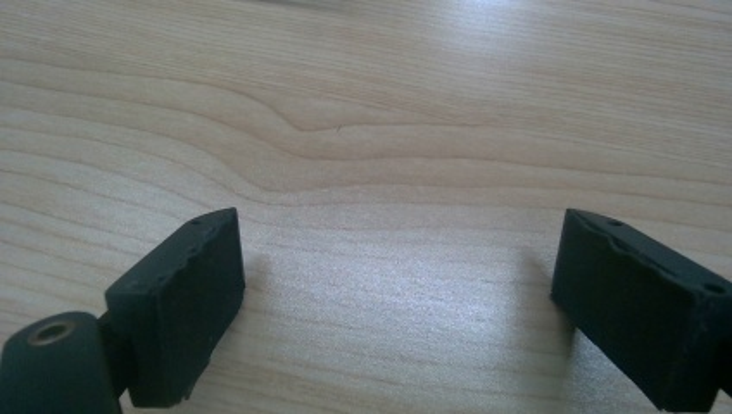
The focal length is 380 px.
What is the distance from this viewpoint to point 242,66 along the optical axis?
0.464ft

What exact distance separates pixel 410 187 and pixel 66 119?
0.121 m

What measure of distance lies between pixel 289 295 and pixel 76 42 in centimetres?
13.9

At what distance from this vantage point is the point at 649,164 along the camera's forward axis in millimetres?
121

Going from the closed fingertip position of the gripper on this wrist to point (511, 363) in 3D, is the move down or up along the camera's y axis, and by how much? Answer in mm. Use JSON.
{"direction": "down", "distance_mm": 33}

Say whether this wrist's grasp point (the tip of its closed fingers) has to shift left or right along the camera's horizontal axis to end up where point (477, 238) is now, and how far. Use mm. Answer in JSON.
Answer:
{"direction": "right", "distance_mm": 24}

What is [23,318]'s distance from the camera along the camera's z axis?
9.8cm

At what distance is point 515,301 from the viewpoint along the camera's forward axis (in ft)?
0.329

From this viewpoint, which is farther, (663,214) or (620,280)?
(663,214)

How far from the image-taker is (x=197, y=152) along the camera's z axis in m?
0.123

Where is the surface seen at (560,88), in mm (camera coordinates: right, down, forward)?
(71, -43, 136)

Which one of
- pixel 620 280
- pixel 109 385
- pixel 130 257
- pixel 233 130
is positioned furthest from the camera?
pixel 233 130

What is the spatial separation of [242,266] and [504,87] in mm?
109

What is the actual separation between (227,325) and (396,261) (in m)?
0.047

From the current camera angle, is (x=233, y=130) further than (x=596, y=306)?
Yes

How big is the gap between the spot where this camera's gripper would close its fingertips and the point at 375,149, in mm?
28

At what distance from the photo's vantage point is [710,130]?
0.127m

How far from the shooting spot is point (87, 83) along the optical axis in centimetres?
13.8

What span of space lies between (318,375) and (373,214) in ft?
0.151

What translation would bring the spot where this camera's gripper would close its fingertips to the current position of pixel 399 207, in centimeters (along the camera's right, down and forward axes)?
(0.1, -0.6, 0.1)

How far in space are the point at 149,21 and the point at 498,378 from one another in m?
0.182

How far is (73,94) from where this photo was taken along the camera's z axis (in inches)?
5.33

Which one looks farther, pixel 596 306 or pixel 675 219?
pixel 675 219

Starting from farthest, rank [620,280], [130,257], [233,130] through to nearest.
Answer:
[233,130] → [130,257] → [620,280]

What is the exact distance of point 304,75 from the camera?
0.456 feet

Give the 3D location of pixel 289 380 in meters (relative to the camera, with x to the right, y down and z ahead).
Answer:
(-0.019, 0.042, 0.091)

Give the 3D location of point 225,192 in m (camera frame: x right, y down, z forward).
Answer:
(-0.043, -0.004, 0.116)
